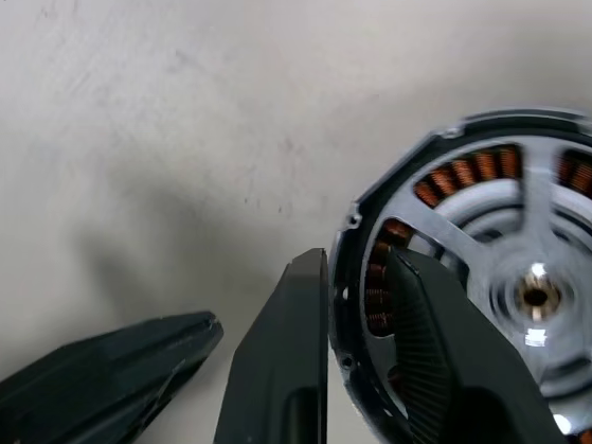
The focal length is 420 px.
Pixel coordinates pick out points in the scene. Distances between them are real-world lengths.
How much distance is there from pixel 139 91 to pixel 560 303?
17.3cm

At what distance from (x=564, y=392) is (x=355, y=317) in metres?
0.047

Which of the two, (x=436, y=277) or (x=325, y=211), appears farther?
(x=325, y=211)

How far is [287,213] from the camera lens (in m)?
0.150

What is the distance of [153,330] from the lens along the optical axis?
12.1 cm

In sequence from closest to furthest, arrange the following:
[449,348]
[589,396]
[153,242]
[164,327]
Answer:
[449,348], [589,396], [164,327], [153,242]

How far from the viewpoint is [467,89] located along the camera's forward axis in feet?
0.455

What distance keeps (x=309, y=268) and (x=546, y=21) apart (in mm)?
124

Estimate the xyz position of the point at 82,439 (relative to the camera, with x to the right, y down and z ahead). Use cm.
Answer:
(-5.3, 5.3, 10.4)

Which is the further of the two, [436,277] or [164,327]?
[164,327]

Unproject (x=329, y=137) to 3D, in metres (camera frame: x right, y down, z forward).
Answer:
(0.012, -0.031, 0.151)

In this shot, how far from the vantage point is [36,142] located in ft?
0.634

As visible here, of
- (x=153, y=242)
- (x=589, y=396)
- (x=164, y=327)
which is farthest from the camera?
(x=153, y=242)

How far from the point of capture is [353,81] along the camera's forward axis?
0.153 meters

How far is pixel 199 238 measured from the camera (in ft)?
0.518

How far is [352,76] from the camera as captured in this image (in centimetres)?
15.3

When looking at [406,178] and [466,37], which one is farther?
[466,37]

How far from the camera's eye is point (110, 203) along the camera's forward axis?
0.174 metres

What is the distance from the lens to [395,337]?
0.275ft

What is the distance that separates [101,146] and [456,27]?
0.496ft

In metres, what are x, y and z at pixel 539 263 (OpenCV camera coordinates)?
(0.056, 0.010, 0.094)

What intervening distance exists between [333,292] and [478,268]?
34mm

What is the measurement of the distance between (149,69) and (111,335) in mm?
117
